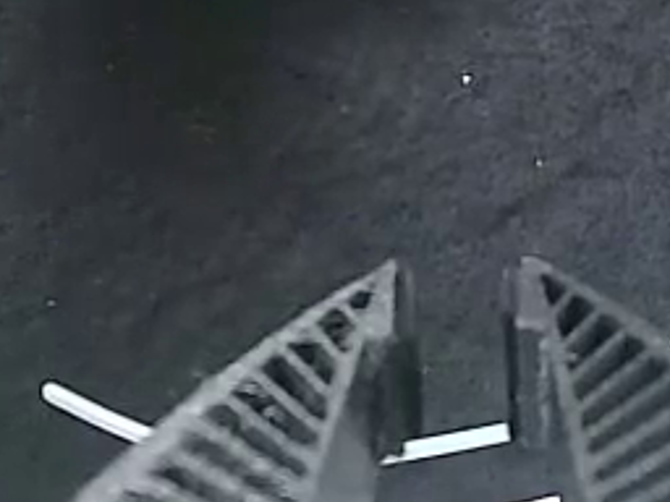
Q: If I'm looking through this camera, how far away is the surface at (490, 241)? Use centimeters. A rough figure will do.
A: about 24 centimeters
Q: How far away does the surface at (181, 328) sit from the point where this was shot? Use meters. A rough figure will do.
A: about 0.24 meters
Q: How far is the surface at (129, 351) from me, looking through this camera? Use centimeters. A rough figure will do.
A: about 24 centimeters
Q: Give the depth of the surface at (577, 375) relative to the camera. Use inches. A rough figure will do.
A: about 4 inches
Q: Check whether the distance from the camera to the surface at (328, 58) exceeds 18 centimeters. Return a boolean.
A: true
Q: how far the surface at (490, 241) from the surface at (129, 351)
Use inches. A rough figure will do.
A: about 3 inches
